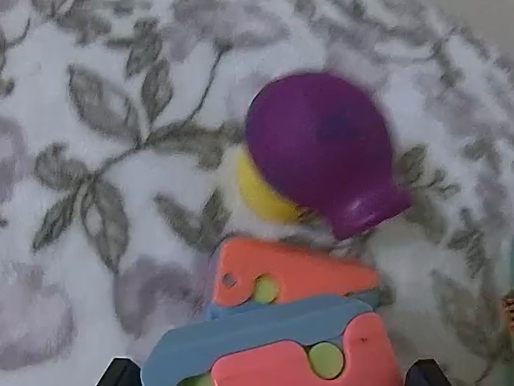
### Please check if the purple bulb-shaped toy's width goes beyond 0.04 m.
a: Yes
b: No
a: Yes

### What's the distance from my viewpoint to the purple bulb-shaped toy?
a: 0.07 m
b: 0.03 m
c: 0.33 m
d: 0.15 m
d: 0.15 m

